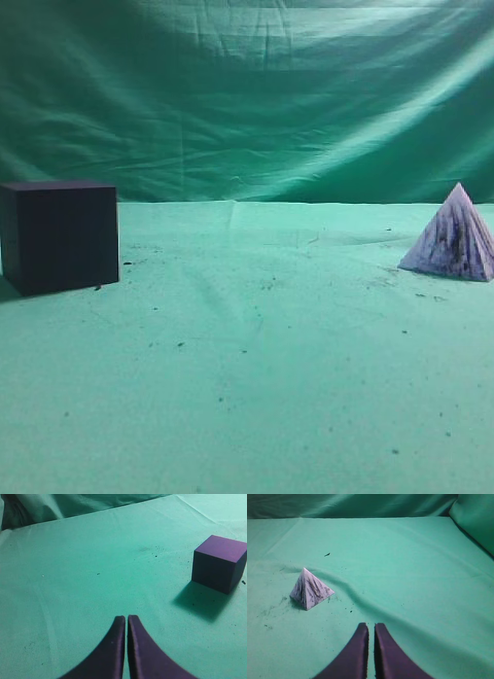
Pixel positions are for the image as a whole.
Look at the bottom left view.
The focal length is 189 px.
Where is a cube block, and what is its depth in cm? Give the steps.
Pixel: (218, 563)
Edge pixels: (212, 588), (224, 537)
Span in the image = sqrt((224 - 212)^2 + (588 - 537)^2) = 52 px
Actual span ≈ 8.0 cm
Distance from the camera = focal length * actual span / span in the image = 189 * 8.0 / 52 = 29.1 cm
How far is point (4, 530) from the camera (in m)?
0.641
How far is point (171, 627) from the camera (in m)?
0.262
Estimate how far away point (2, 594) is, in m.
0.381
